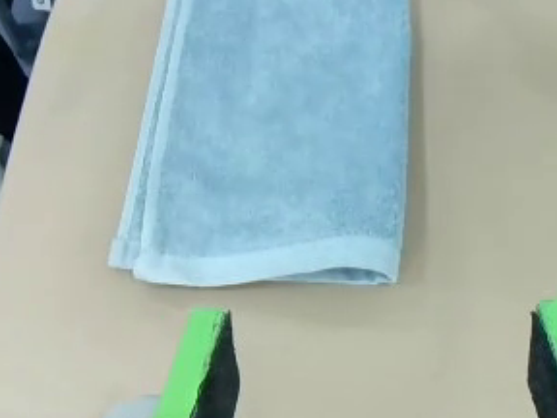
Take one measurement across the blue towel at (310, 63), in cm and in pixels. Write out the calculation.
Actual span ≈ 17.4 cm
Opposite edges: (157, 57), (409, 67)
Span in the image = √((409 - 157)² + (67 - 57)²) = 252 px
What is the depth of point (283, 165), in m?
0.424
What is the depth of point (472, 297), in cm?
38.7
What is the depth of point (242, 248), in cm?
40.1
